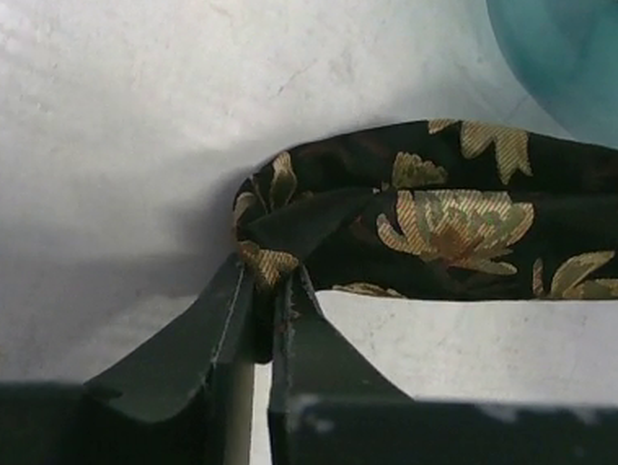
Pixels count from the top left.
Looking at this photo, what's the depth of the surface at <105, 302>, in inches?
5.5 in
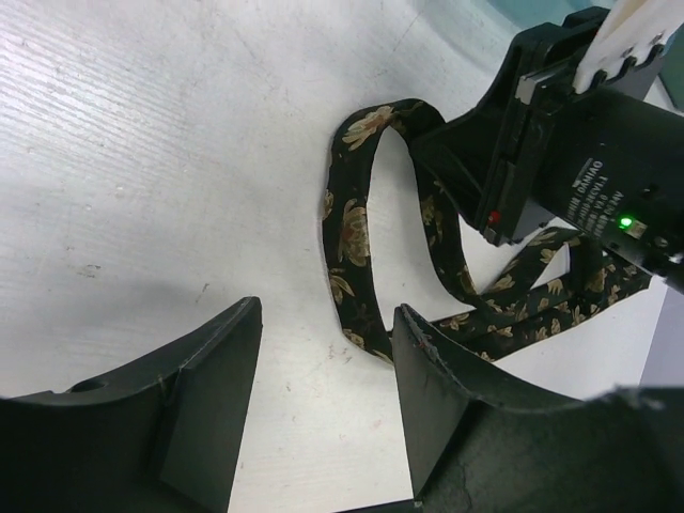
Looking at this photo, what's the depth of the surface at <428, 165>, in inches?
9.8 in
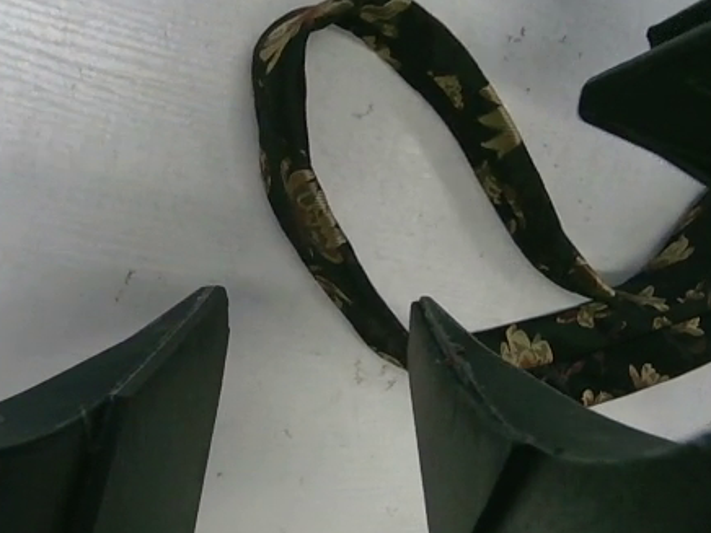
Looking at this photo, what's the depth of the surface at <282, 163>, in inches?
7.7 in
